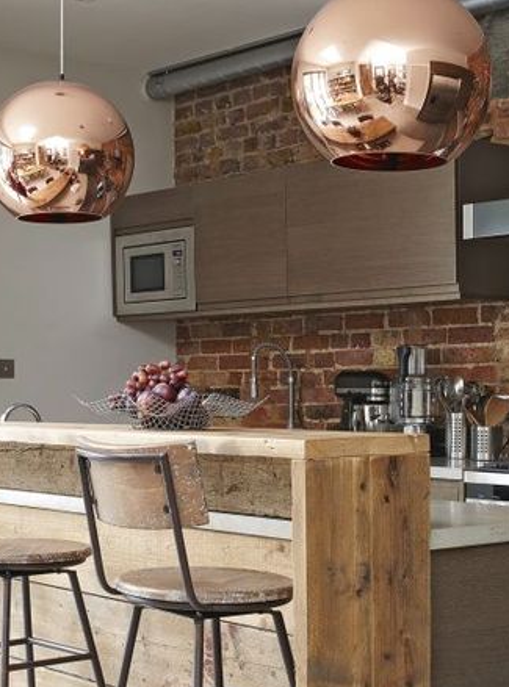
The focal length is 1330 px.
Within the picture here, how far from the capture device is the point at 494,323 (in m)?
5.40

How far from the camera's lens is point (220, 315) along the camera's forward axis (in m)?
6.16

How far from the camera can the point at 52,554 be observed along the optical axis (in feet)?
10.3

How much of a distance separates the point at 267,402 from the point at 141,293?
2.66ft

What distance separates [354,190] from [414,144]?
282 cm

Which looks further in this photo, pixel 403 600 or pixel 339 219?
pixel 339 219

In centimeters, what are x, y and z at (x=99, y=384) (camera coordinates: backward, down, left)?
(-656, 20, 77)

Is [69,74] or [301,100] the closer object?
[301,100]

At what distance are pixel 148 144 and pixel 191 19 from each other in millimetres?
1122

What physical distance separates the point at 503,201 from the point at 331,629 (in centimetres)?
264

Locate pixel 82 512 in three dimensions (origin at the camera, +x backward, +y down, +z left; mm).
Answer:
(-3584, 461, 469)

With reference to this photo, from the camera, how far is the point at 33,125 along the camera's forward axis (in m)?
3.37

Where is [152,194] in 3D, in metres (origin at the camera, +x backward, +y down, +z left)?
(-6.38, -0.71, 0.49)

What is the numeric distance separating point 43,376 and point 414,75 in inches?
161

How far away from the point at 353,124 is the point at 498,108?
3.03m

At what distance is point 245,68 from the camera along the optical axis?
6.18 meters

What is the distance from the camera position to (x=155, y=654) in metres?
3.27

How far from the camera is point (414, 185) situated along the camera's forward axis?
204 inches

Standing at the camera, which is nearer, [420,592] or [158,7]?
[420,592]

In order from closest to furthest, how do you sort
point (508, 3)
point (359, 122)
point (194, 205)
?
point (359, 122), point (508, 3), point (194, 205)

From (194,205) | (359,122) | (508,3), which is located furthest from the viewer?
(194,205)

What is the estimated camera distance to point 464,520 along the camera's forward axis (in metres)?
2.85

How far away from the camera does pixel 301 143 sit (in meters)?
6.22
